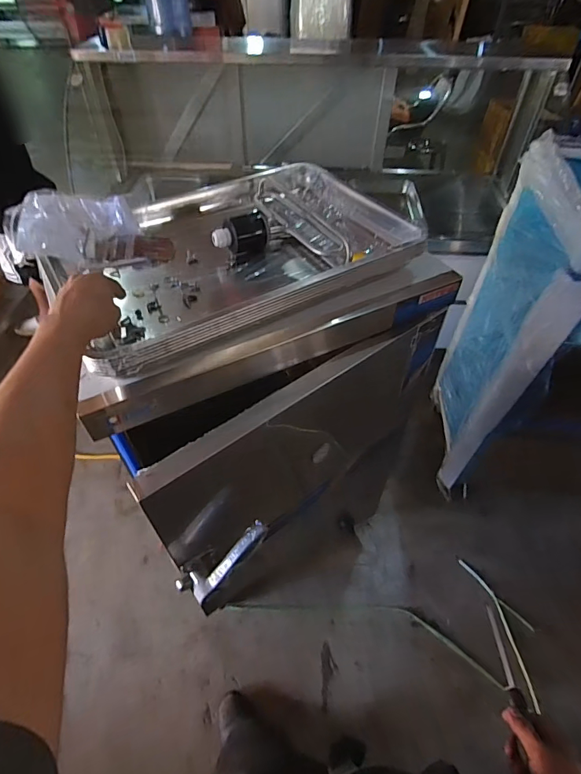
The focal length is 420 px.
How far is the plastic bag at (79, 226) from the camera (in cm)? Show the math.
Endpoints: (4, 224), (140, 234)
Physical size ≈ 23.8 cm
Size in the image = √((140 − 4)² + (234 − 224)²) = 136 px
Distance from the camera = focal length × physical size ÷ size in the image = 420 × 23.8 ÷ 136 = 73.5 cm
